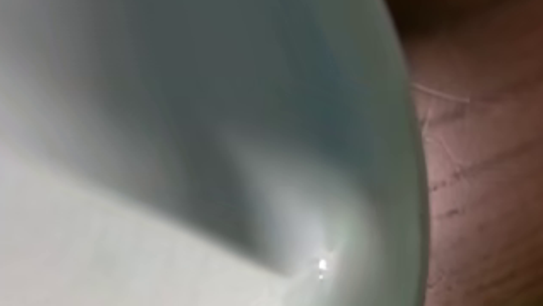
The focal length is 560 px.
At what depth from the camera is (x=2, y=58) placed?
118mm

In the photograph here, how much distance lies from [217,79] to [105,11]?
0.079ft

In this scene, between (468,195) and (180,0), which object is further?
(468,195)

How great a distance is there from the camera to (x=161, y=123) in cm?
12.0

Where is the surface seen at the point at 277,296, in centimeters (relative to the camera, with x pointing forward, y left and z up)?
(13.2, -0.2, -3.4)

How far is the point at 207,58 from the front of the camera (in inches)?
4.48

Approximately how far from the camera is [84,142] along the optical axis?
4.87 inches

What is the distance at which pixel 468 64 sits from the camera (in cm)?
12.0

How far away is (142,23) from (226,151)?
0.099ft

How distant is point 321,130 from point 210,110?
0.076 feet

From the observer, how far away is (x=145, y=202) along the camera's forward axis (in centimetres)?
12.8

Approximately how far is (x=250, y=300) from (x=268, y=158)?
3.6cm

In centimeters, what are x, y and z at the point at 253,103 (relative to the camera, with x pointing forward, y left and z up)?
(11.6, 0.3, 1.0)

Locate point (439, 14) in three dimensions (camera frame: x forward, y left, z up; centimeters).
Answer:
(11.6, -3.6, 3.0)

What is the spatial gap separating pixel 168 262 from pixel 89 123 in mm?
35

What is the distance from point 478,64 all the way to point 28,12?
9.2cm

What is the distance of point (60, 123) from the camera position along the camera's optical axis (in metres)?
0.12

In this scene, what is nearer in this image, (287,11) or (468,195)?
(287,11)

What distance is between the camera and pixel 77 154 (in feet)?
0.41

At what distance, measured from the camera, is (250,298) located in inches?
5.26

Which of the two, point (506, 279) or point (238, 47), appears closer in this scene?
point (238, 47)
